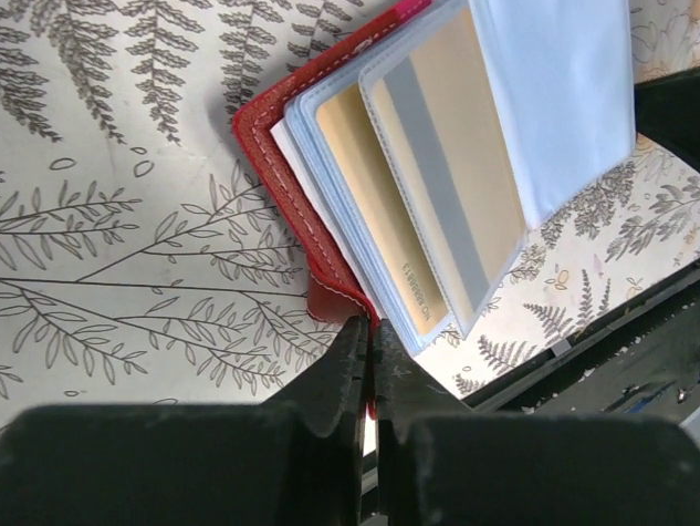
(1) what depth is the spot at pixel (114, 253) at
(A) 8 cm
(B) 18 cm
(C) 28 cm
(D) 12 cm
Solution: D
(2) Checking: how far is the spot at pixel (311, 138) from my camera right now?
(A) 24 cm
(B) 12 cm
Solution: B
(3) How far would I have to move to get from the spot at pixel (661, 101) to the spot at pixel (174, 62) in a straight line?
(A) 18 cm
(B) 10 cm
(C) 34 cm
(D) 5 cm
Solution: A
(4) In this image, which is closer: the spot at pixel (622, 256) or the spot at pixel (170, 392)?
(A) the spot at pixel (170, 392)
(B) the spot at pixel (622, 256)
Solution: A
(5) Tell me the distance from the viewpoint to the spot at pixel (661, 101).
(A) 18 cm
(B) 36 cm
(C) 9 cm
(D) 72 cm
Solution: A
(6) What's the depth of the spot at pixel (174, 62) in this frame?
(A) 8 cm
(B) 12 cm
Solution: B
